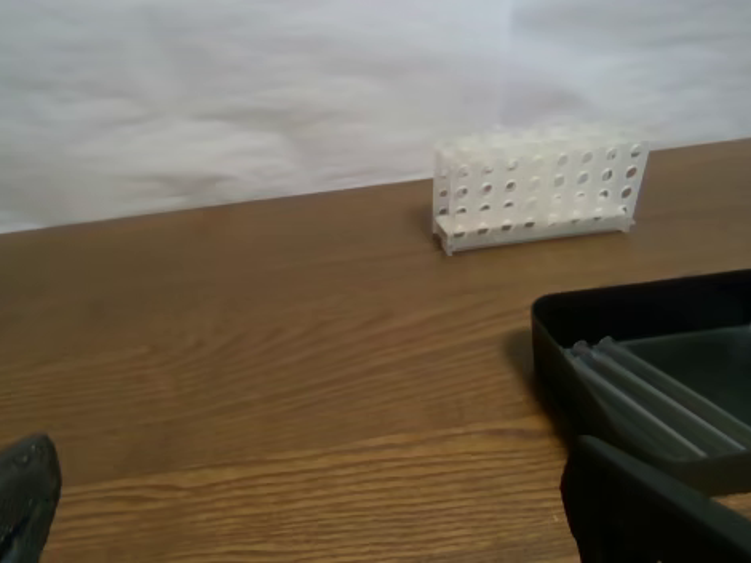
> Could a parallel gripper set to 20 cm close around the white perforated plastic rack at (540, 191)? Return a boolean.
true
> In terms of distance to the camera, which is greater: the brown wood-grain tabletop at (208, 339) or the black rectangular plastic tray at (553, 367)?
the brown wood-grain tabletop
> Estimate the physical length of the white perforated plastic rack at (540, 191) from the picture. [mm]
approximately 185 mm
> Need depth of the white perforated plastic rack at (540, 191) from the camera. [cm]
approximately 45.6 cm
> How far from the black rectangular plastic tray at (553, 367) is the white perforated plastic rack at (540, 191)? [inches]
approximately 8.1 in
